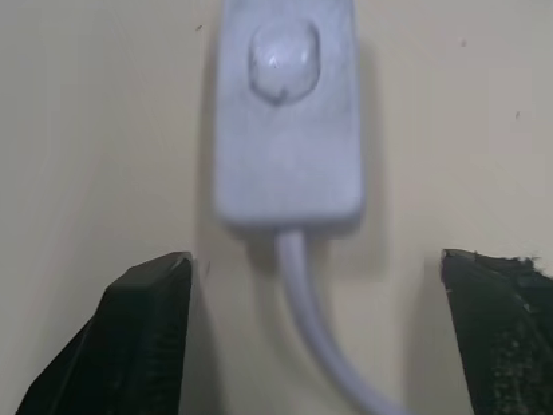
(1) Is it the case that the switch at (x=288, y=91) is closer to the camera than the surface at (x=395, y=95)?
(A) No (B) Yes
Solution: B
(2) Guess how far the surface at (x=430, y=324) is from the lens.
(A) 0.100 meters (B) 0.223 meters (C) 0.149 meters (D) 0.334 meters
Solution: A
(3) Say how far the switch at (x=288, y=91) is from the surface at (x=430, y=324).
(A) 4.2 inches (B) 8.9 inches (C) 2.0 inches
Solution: C
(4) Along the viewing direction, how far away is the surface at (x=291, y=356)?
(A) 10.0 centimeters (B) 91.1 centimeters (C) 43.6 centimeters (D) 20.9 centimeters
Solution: A
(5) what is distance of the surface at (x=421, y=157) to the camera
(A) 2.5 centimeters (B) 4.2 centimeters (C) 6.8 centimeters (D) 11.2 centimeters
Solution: D
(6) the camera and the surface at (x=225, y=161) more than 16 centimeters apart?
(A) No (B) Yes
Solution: A
